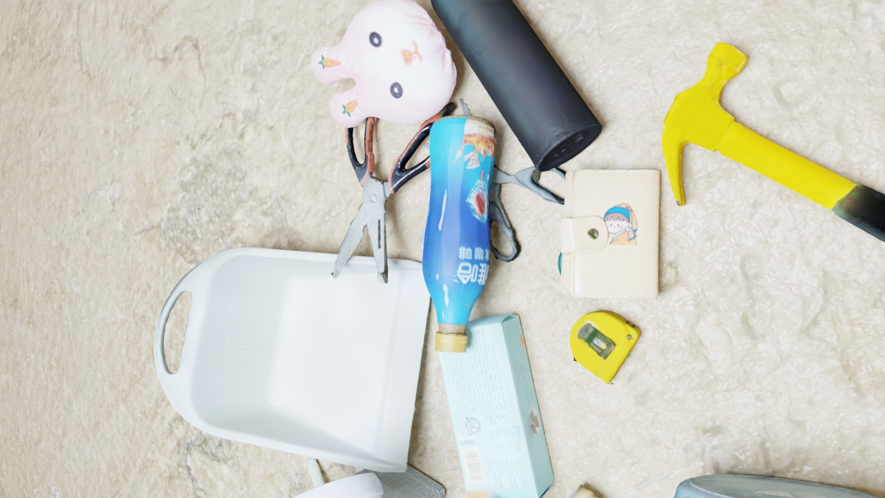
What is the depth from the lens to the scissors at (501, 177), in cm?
63.5
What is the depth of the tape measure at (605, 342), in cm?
58.1
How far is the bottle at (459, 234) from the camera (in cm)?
59.9
